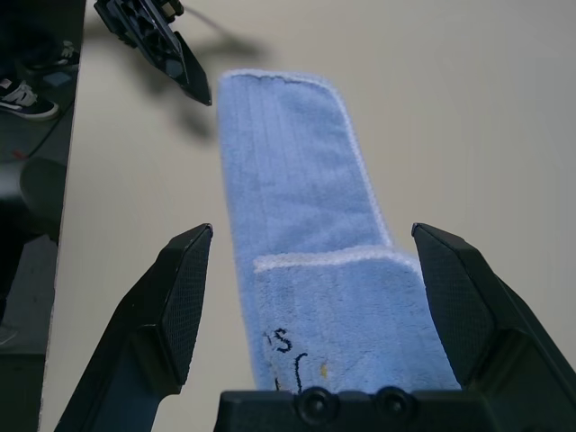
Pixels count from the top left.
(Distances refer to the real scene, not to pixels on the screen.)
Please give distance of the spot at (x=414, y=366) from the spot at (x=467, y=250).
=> ~16.3 cm
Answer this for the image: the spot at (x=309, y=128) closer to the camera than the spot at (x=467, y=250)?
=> No
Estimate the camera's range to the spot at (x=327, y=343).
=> ~23.2 cm
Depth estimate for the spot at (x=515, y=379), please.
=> ~7.5 cm
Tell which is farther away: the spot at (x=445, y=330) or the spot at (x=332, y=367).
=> The spot at (x=332, y=367)
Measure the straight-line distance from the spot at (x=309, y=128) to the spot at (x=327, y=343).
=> ~18.3 cm
